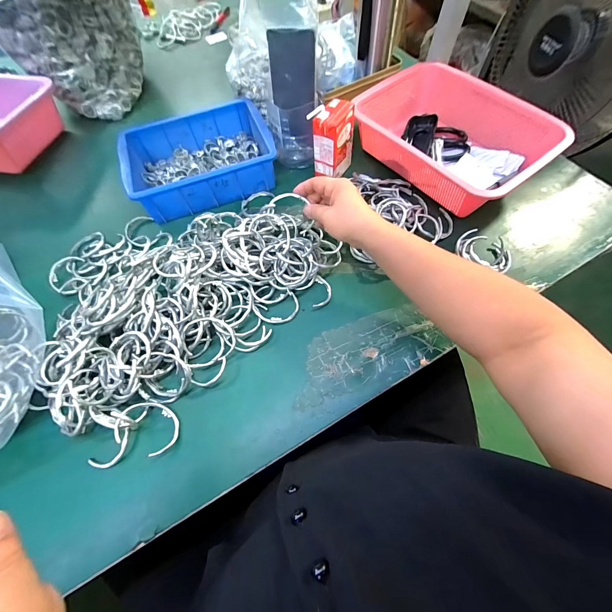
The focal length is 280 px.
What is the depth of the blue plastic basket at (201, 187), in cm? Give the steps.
Endpoints: (122, 182), (274, 142)
Physical span ≈ 28.1 cm
Span in pixels = √((274 − 122)² + (182 − 142)²) = 157 px
Depth = focal length × physical span ÷ span in pixels = 280 × 28.1 ÷ 157 = 50.1 cm
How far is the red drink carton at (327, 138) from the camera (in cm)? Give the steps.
Endpoints: (333, 99), (333, 177)
Physical span ≈ 13.2 cm
Span in pixels = 177 − 99 = 78 px
Depth = focal length × physical span ÷ span in pixels = 280 × 13.2 ÷ 78 = 47.4 cm
